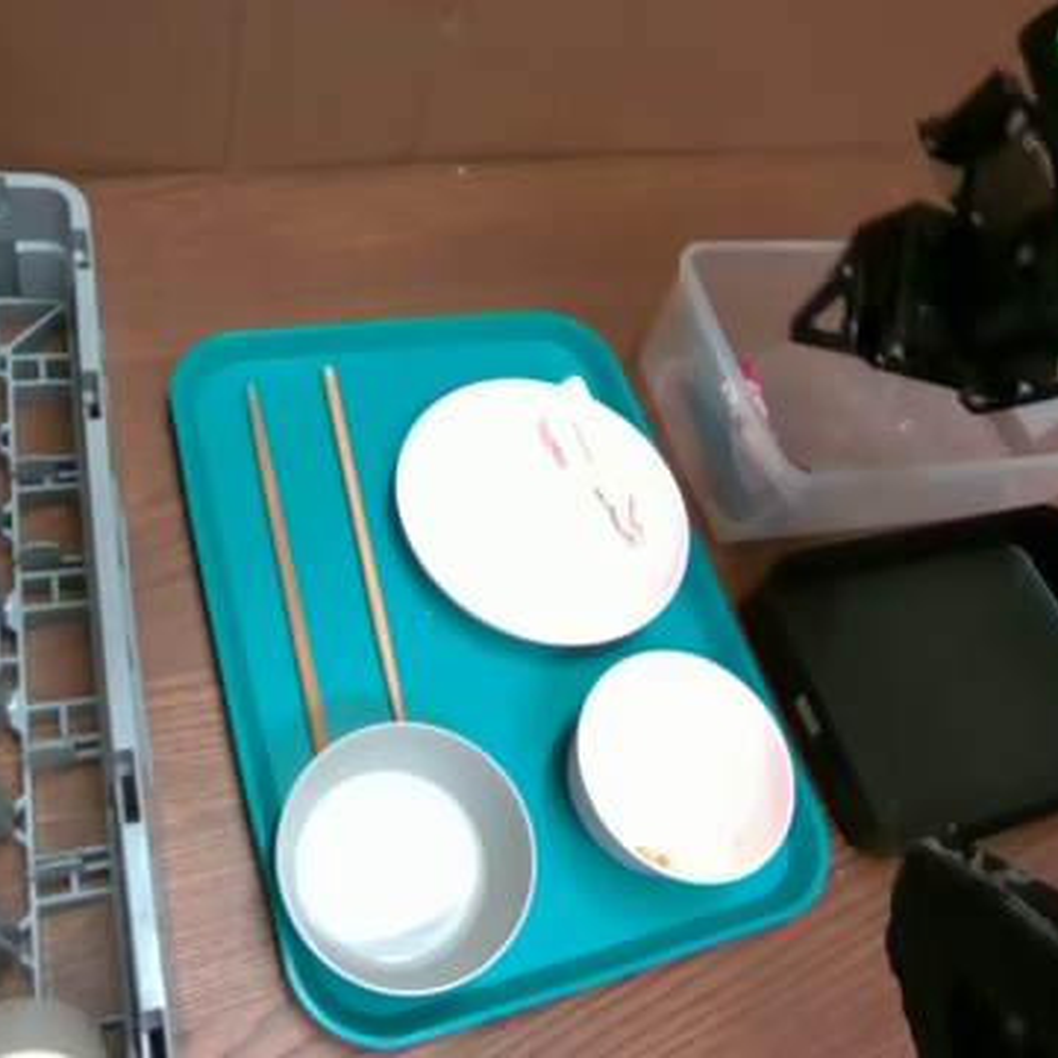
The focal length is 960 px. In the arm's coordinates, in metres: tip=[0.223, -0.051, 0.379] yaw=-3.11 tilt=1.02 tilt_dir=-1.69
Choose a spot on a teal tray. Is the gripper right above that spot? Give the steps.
Teal tray: pixel (621, 921)
Going straight down, the gripper lands at: (218, 1051)
Offset right in the image: about 0.195 m
Offset up in the image: about 0.062 m
Image right, in the arm's axes = (cos(yaw), sin(yaw)) = (cos(-3.11), sin(-3.11)) = (-1.000, -0.032)
Image up, in the arm's axes = (-sin(yaw), cos(yaw)) = (0.032, -1.000)
Move = offset right * image right + offset up * image up = 0.195 * (-1.000, -0.032) + 0.062 * (0.032, -1.000) = (-0.193, -0.068) m
Target = tip + move = (0.223, -0.051) + (-0.193, -0.068) = (0.030, -0.119) m
Length of the move = sqrt((-0.193)^2 + (-0.068)^2) = 0.205 m
Lined up (within 0.02 m)? 0.205 >= 0.02, so no
